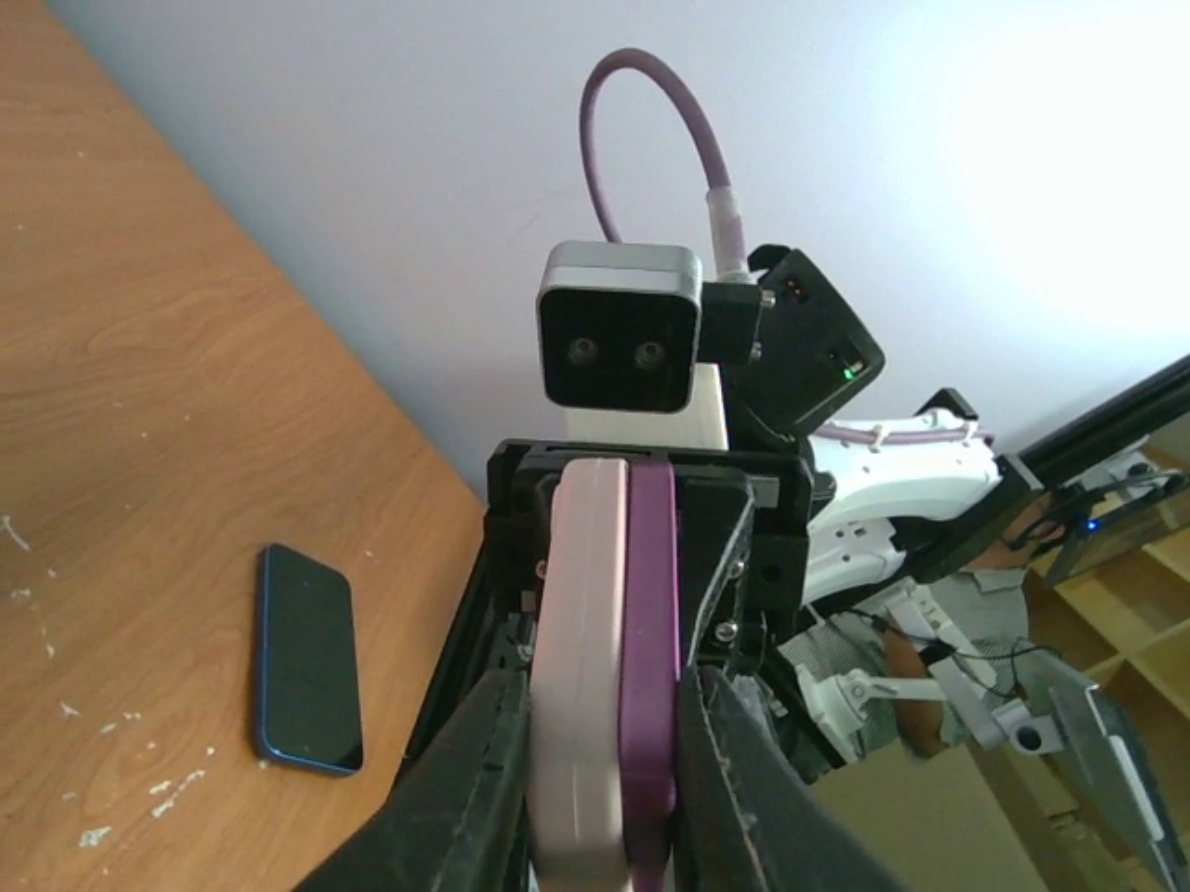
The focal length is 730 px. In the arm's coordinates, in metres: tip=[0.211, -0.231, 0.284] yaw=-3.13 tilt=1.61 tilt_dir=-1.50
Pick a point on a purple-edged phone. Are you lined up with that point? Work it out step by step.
Purple-edged phone: pixel (651, 571)
Where the gripper would land, going straight down: (599, 714)
Gap right in the picture: about -0.007 m, ignoring height (the point only appears right of the landing spot because of the viewpoint)
Gap up in the picture: about 0.011 m
Picture right, in the arm's axes = (cos(yaw), sin(yaw)) = (cos(-3.13), sin(-3.13)) = (-1.000, -0.012)
Picture up, in the arm's axes = (-sin(yaw), cos(yaw)) = (0.012, -1.000)
Move = gap right * picture right + gap up * picture up = -0.007 * (-1.000, -0.012) + 0.011 * (0.012, -1.000) = (0.007, -0.011) m
Target = tip + move = (0.211, -0.231) + (0.007, -0.011) = (0.218, -0.242) m
Length of the move = sqrt(0.007^2 + (-0.011)^2) = 0.013 m
Lined up (within 0.02 m)? 0.013 < 0.02, so yes
